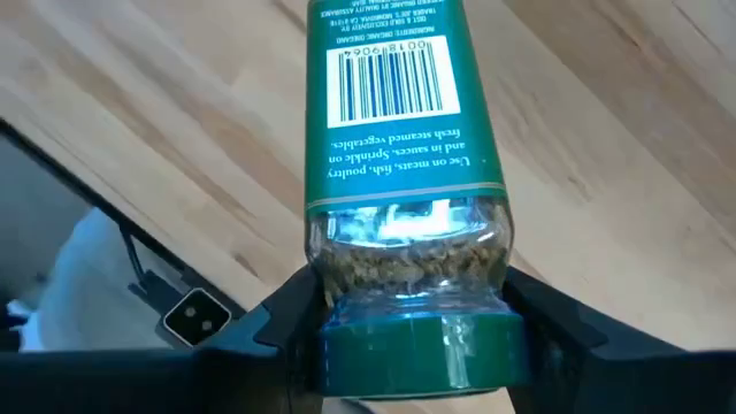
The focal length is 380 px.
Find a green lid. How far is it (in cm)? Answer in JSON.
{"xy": [432, 355], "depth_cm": 6.4}
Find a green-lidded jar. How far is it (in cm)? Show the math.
Position in the image: (409, 228)
Edges: (305, 206), (503, 184)
Size in the image = √((503 - 305)² + (206 - 184)²) = 199 px
Actual size ≈ 4.2 cm
Depth = focal length × actual size / size in the image = 380 × 4.2 / 199 = 8.0 cm
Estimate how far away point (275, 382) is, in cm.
5.6
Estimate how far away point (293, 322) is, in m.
0.07
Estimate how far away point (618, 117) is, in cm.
16.4
